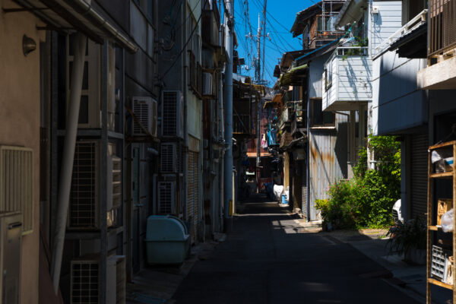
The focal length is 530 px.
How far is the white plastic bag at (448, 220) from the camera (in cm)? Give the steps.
Opposite edges: (450, 209), (450, 232)
Real size ≈ 31.0 cm
Size in the image = 232 - 209 = 23 px
Depth = focal length × real size / size in the image = 530 × 31.0 / 23 = 714.3 cm
